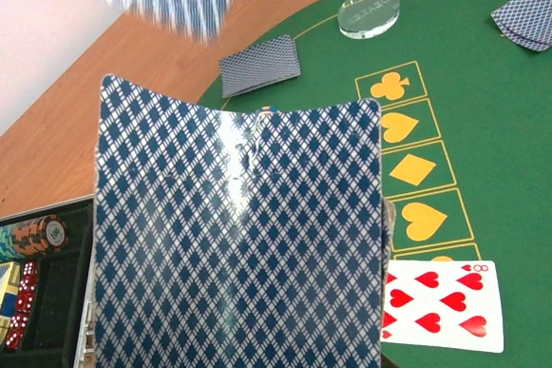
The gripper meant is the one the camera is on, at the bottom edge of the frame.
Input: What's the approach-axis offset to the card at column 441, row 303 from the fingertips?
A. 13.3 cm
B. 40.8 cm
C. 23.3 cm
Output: A.
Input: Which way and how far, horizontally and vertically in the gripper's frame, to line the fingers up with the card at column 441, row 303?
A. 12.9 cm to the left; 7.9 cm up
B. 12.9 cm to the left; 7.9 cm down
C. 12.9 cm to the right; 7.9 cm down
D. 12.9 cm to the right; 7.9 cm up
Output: C.
